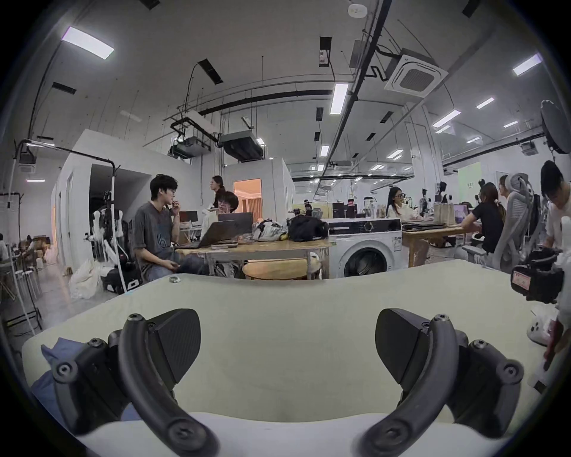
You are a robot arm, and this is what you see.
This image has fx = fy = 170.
Looking through the camera, the surface at (331, 282) is about 0.81 m away.
Seen from the camera, the surface at (338, 189) lies at a depth of 7.63 m.
The surface at (274, 106) has a depth from the camera of 5.16 m.
From the viewpoint of this photo, the surface at (276, 188) is 6.04 m away.
The picture puts the surface at (204, 145) at a depth of 4.82 m.
The camera's distance to the surface at (387, 124) comes out to 5.97 m.
The camera's distance to the surface at (395, 126) comes out to 4.81 m.
